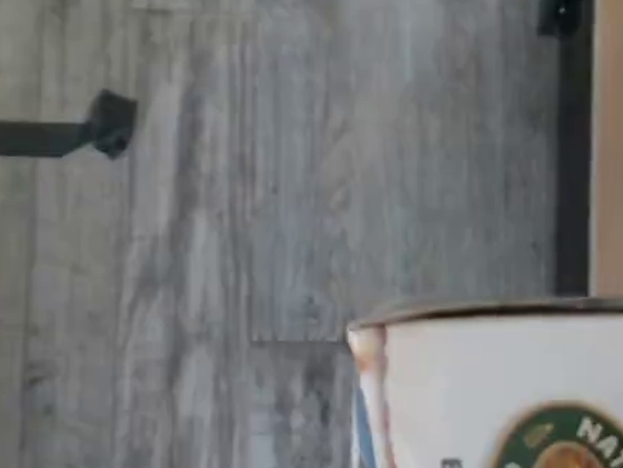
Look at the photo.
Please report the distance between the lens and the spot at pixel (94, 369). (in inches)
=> 17.9 inches
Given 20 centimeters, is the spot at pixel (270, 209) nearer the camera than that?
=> nope
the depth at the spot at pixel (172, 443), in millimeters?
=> 448 millimeters
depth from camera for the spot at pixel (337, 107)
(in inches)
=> 18.4 inches
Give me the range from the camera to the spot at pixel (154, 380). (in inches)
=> 17.8 inches
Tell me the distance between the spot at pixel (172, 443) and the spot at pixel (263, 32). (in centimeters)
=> 22.5 centimeters
